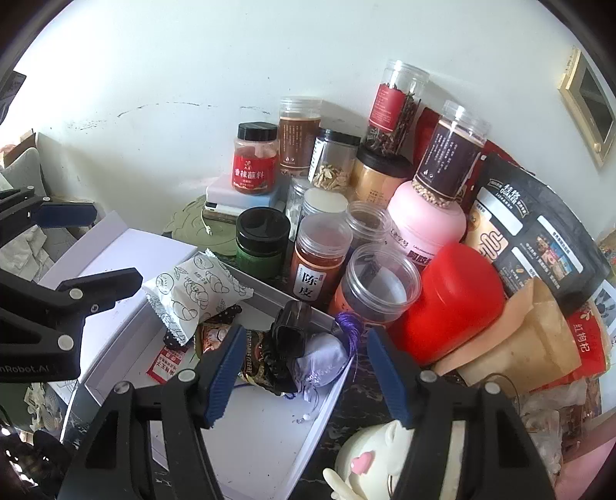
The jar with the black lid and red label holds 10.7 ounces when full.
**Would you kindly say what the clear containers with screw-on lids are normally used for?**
Storing dry foods or ingredients

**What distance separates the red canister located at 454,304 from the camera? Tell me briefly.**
Roughly 198 mm from the viewpoint.

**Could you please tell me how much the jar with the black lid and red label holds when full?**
10.7 ounces

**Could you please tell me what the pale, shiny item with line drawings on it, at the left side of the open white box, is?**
A small packet

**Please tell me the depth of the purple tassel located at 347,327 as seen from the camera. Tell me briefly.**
Maybe 238 mm.

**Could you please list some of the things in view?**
Jars, a white box, packets, a lilac pouch, a brown paper bag and a robot gripper

